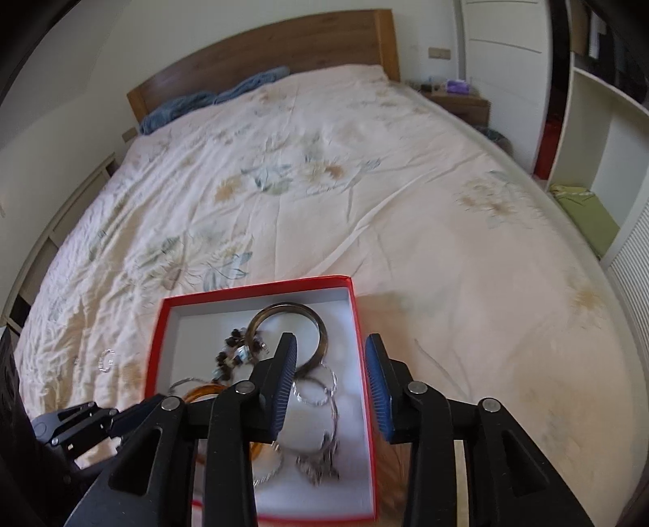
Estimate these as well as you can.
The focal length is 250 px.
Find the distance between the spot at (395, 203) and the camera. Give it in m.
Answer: 0.301m
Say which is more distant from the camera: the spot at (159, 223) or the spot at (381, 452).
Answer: the spot at (159, 223)
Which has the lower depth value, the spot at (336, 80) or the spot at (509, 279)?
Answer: the spot at (509, 279)
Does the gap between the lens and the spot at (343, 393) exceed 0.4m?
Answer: no
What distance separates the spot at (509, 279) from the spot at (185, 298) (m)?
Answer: 0.335m
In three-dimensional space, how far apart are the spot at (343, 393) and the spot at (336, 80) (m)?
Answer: 1.233m
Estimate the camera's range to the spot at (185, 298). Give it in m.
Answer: 0.232m
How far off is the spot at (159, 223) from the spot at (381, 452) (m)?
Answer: 0.532m
